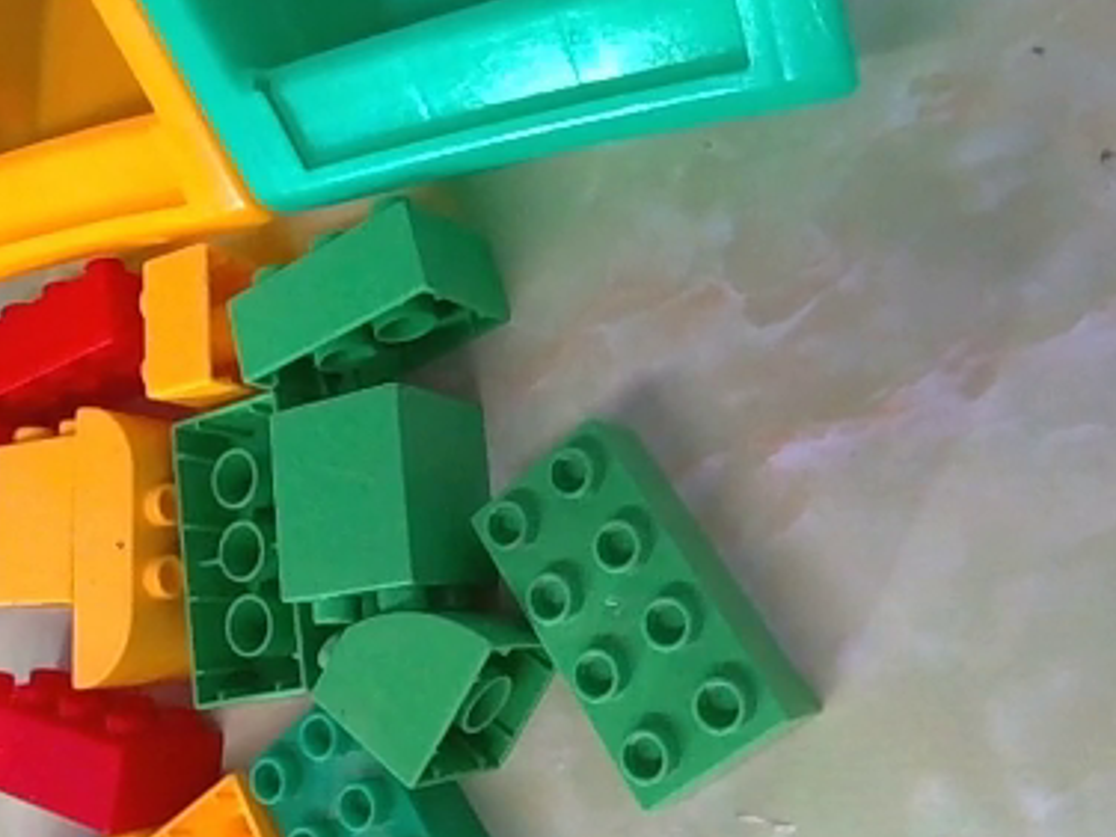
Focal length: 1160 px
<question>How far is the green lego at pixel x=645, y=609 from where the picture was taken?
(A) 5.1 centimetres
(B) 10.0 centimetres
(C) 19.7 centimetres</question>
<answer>C</answer>
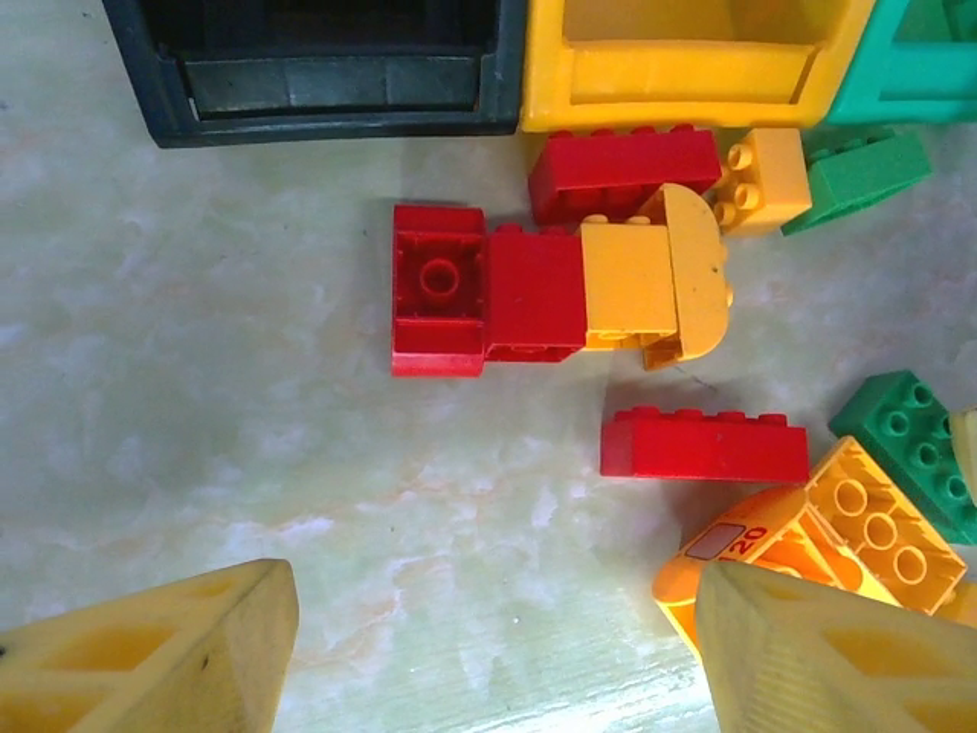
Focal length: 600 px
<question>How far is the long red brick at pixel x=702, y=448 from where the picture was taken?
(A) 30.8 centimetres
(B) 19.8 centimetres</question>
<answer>B</answer>
